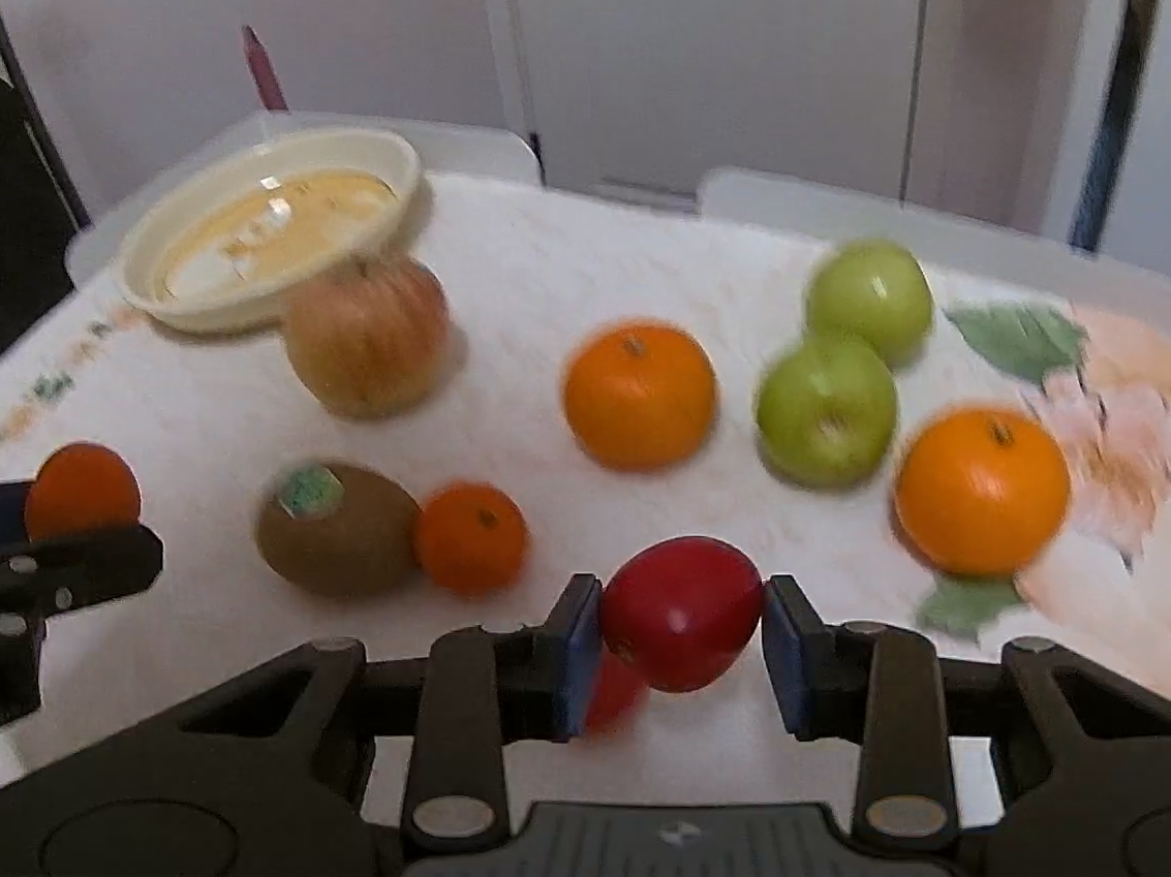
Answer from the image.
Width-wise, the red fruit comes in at 26 mm.
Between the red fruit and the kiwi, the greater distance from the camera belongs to the kiwi.
